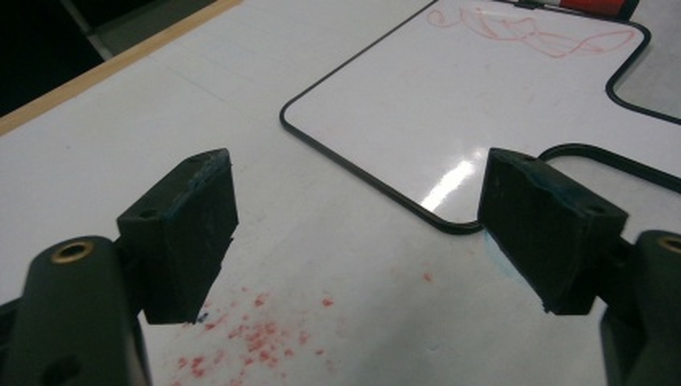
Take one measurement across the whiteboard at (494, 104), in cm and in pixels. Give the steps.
Actual size ~ 18.8 cm
Opposite edges: (320, 149), (622, 71)
Apparent size = sqrt((622 - 320)**2 + (149 - 71)**2) = 312 px
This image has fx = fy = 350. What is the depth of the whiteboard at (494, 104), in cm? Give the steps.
Distance = focal length * actual size / apparent size = 350 * 18.8 / 312 = 21.1 cm
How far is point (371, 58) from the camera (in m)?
0.270
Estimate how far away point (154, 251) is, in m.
0.072
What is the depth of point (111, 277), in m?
0.062
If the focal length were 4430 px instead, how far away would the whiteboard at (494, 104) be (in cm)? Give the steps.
Distance = focal length * actual size / apparent size = 4430 * 18.8 / 312 = 266.9 cm
